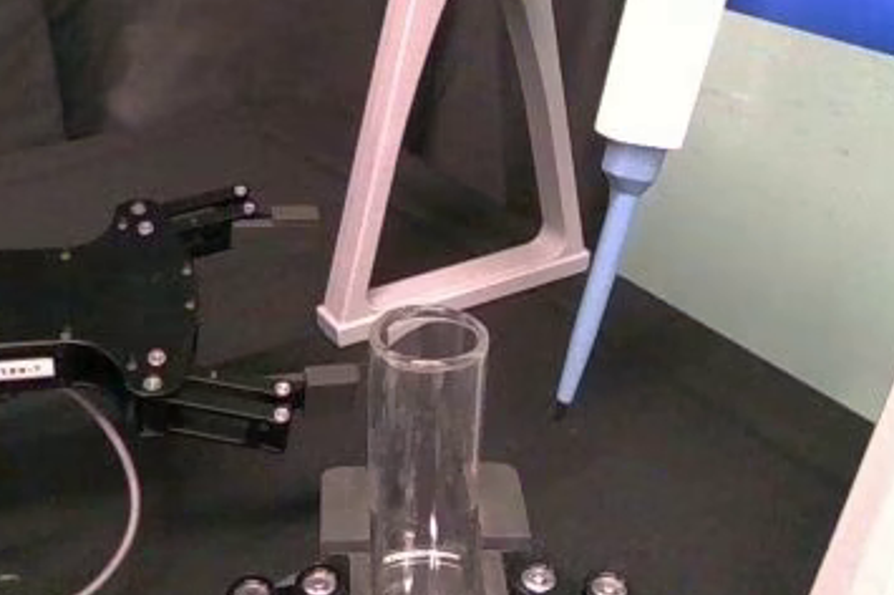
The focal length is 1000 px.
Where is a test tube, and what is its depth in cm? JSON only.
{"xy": [441, 558], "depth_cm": 14.5}
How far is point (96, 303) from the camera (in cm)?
33.5
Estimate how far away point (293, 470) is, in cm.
42.9
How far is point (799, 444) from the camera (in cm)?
44.5
